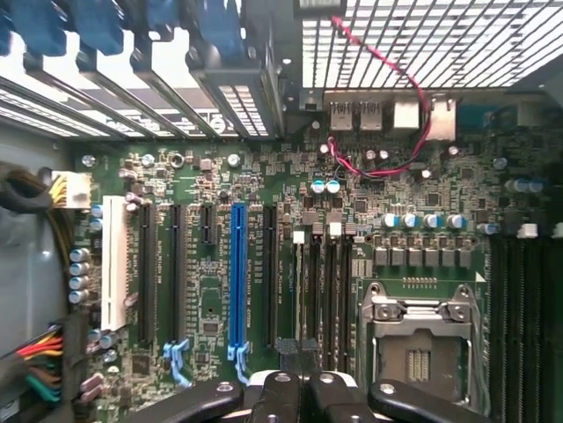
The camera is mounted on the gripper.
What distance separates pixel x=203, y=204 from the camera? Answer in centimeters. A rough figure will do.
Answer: 22
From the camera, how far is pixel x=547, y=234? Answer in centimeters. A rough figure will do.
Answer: 21
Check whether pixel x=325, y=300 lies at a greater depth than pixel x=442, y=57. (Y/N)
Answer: Y
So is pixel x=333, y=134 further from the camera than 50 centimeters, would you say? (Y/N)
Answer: N
